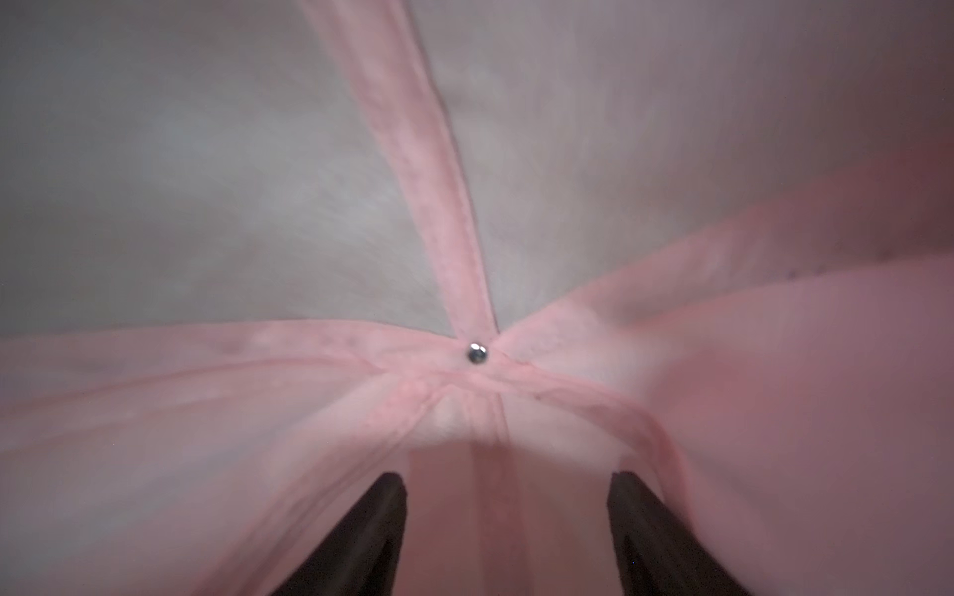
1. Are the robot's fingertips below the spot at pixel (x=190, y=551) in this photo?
No.
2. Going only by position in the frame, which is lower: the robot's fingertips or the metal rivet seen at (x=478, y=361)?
In the frame, the robot's fingertips appear lower than the metal rivet seen at (x=478, y=361).
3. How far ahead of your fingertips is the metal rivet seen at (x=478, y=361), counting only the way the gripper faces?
50 millimeters from the fingertips.
